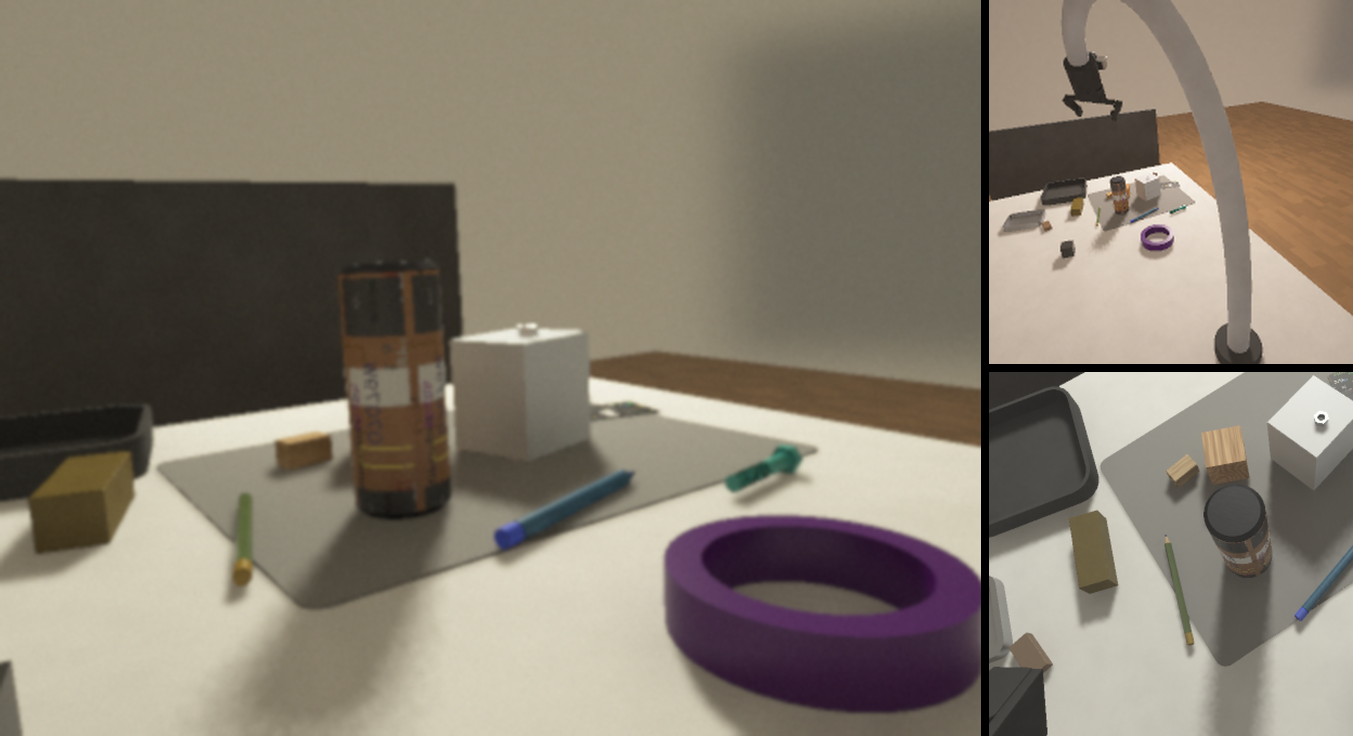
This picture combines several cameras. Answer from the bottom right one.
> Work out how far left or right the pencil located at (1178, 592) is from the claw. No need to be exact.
left by 5 cm
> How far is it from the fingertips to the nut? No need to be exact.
41 cm
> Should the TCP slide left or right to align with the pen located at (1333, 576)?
right
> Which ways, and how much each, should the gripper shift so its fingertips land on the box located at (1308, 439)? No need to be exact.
right by 8 cm, up by 4 cm, forward by 38 cm
